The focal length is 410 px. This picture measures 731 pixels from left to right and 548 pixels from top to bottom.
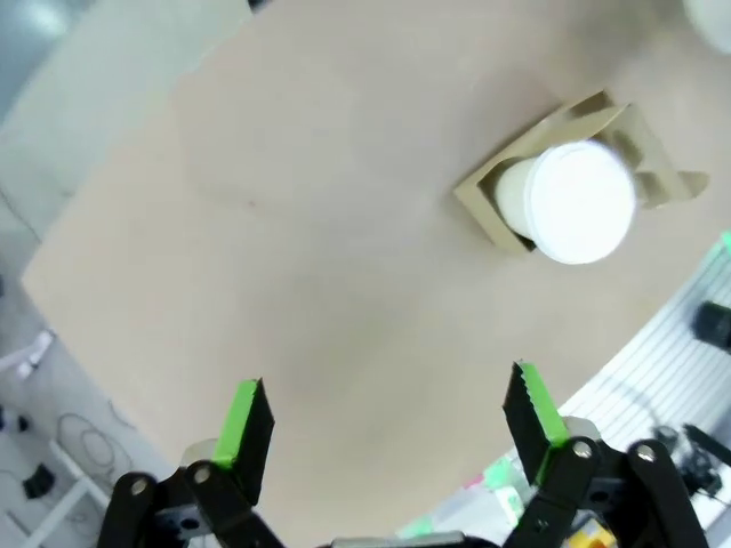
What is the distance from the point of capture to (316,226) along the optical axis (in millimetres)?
436

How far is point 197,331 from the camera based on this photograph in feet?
1.485

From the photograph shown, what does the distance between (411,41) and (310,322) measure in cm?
33.4

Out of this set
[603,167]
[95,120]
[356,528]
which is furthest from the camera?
[95,120]

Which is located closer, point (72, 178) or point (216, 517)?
point (216, 517)

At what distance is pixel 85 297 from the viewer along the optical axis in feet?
1.457

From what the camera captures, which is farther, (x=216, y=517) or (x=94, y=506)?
(x=94, y=506)

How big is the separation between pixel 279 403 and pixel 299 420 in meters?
0.032

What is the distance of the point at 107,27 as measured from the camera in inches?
47.92

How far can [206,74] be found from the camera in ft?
1.334

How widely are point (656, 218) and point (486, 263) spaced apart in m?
0.250

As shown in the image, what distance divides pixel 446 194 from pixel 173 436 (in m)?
0.450

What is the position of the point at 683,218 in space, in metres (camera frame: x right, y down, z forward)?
(0.431, -0.083, 0.440)

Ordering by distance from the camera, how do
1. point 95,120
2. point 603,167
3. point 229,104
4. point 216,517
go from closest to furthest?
point 216,517 → point 603,167 → point 229,104 → point 95,120

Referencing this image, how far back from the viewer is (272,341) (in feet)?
1.493

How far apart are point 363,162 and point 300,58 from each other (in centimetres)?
13.8

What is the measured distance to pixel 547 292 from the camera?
452mm

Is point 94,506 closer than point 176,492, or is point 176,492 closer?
point 176,492

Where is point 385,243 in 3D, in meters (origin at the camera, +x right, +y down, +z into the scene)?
(0.021, -0.039, 0.440)

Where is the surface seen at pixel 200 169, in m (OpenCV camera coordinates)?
(-0.183, -0.123, 0.424)

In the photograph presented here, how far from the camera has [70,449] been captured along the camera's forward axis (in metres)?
1.494

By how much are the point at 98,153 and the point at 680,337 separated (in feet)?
6.141

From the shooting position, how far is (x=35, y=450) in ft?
4.928
